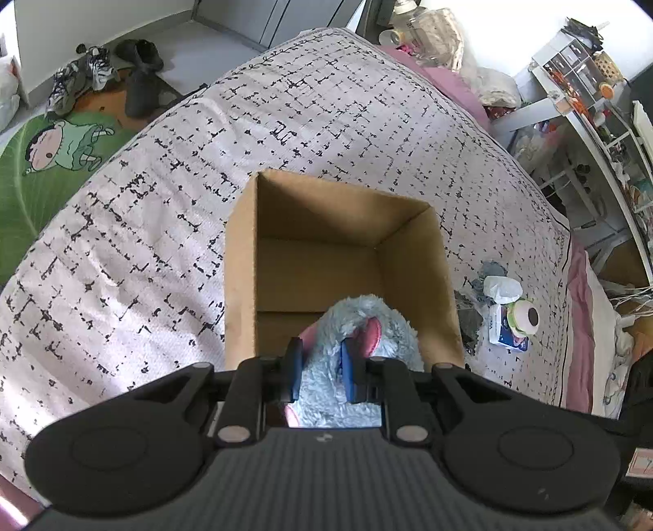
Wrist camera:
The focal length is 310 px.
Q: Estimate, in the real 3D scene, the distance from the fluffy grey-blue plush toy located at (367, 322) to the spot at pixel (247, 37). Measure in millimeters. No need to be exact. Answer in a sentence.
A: The direct distance between the fluffy grey-blue plush toy located at (367, 322) and the spot at pixel (247, 37) works out to 1510 mm.
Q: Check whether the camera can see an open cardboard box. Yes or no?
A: yes
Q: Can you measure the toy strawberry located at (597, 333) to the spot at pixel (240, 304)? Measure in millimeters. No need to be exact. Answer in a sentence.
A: This image doesn't seem to have a toy strawberry in it.
